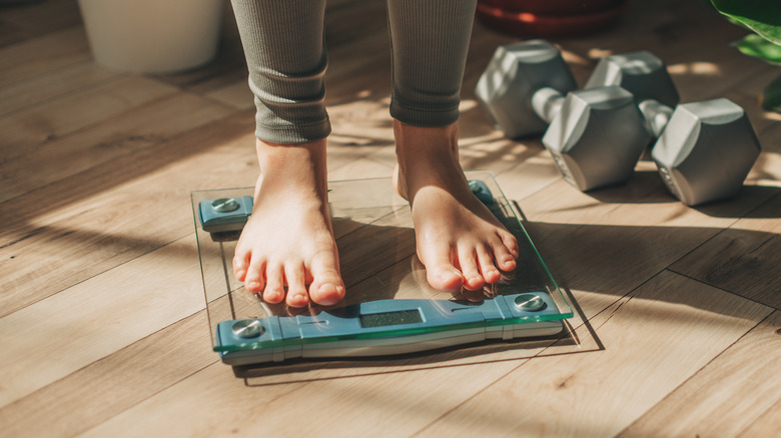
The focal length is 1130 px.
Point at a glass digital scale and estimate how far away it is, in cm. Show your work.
Pixel: (369, 285)
Edge pixels: (204, 279), (562, 294)
Size in pixels = √((562 − 204)² + (294 − 279)²) = 358 px
Physical size ≈ 29.1 cm
Depth = focal length × physical size ÷ size in pixels = 1130 × 29.1 ÷ 358 = 91.9 cm
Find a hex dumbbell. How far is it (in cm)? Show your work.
Pixel: (684, 130)
Edge pixels: (608, 56), (742, 184)
Size in pixels = √((742 − 608)² + (184 − 56)²) = 185 px
Physical size ≈ 17.5 cm
Depth = focal length × physical size ÷ size in pixels = 1130 × 17.5 ÷ 185 = 106.9 cm
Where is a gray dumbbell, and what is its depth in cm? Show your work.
Pixel: (570, 116)
Edge pixels: (490, 62), (634, 164)
Size in pixels = √((634 − 490)² + (164 − 62)²) = 176 px
Physical size ≈ 17.5 cm
Depth = focal length × physical size ÷ size in pixels = 1130 × 17.5 ÷ 176 = 112.4 cm
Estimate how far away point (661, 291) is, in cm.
97.0
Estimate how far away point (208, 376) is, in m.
0.872
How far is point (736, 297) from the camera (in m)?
0.963
